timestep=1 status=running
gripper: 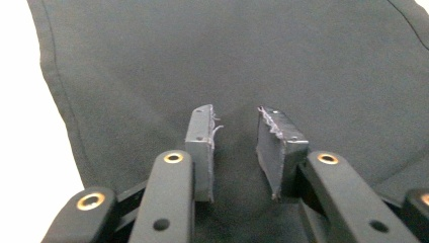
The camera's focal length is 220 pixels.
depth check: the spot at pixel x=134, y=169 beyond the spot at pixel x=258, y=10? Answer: Nope
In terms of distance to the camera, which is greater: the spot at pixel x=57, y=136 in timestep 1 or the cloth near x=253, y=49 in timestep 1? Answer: The cloth near x=253, y=49 in timestep 1
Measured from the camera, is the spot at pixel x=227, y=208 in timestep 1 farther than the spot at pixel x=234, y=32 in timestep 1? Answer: Nope
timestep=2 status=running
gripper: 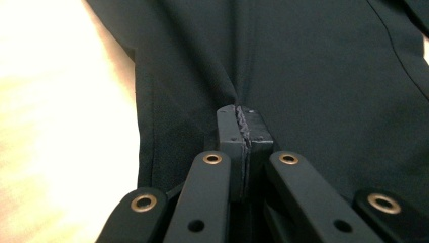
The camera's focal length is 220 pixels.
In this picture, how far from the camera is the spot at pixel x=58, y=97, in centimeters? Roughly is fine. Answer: 11 cm
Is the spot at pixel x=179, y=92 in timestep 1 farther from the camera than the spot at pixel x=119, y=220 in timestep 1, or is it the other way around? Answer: The spot at pixel x=179, y=92 in timestep 1
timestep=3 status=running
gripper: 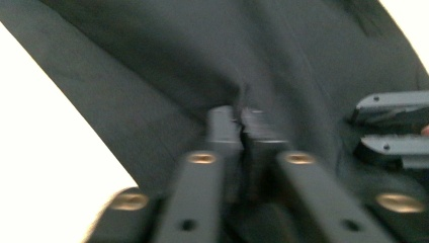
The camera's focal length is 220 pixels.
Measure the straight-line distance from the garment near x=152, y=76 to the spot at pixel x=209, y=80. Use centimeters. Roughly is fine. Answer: 3 cm
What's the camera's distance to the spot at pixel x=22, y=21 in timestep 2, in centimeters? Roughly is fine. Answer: 12 cm
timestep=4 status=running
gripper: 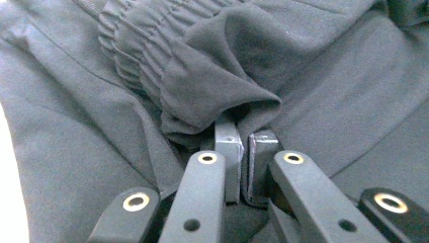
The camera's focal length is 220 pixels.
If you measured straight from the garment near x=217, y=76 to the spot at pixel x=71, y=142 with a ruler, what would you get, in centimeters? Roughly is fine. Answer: 9 cm
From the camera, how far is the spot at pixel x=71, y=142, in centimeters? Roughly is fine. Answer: 12 cm
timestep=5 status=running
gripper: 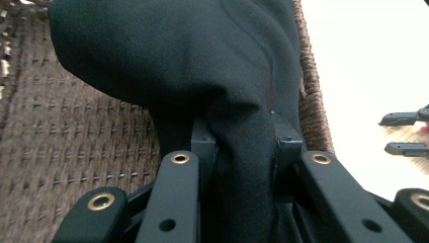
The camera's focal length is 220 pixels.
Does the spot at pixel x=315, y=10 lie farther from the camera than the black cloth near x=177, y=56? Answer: Yep
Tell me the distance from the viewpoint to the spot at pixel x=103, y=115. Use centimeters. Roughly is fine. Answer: 23 cm
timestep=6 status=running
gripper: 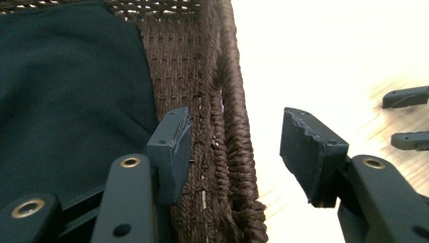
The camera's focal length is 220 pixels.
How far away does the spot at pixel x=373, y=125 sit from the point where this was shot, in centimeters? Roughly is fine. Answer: 26 cm
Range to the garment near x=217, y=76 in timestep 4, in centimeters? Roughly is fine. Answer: 8 cm
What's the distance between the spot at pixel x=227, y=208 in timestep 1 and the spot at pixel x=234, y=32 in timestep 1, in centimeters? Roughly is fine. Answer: 13 cm
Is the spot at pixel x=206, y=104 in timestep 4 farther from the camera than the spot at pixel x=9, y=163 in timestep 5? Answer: Nope
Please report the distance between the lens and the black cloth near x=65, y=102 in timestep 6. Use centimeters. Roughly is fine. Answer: 17 cm
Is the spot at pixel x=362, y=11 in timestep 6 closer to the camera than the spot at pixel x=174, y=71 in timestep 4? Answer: Nope
